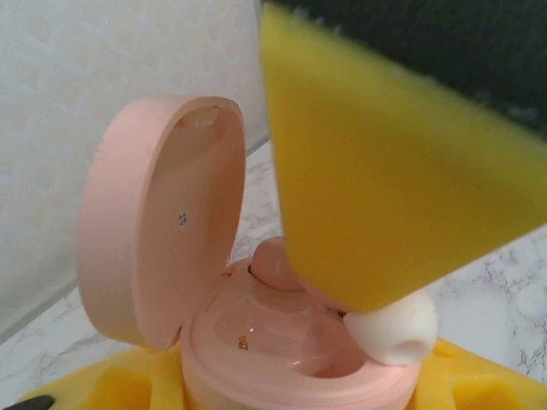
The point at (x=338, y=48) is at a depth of 3.8cm.
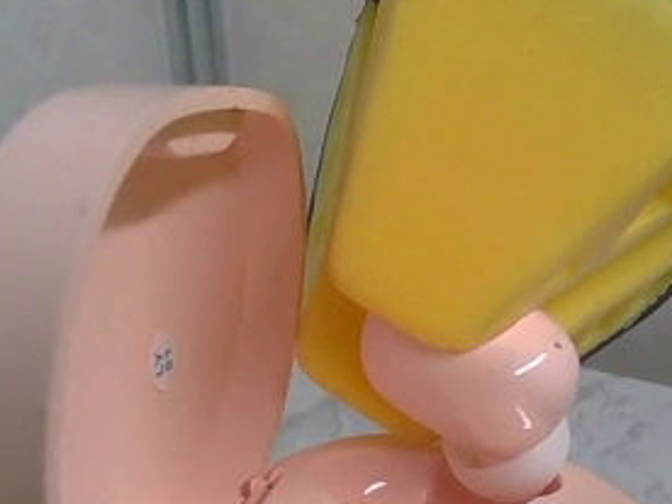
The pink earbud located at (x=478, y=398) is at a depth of 8.1cm.
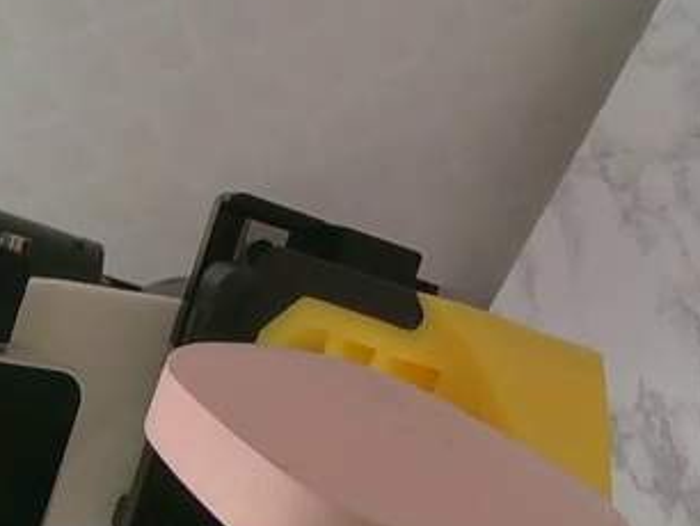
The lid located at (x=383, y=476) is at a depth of 8.0cm.
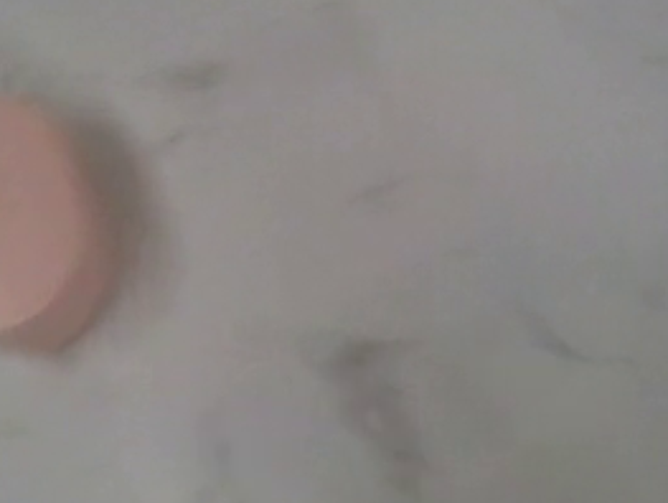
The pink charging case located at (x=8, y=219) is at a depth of 21.4cm.
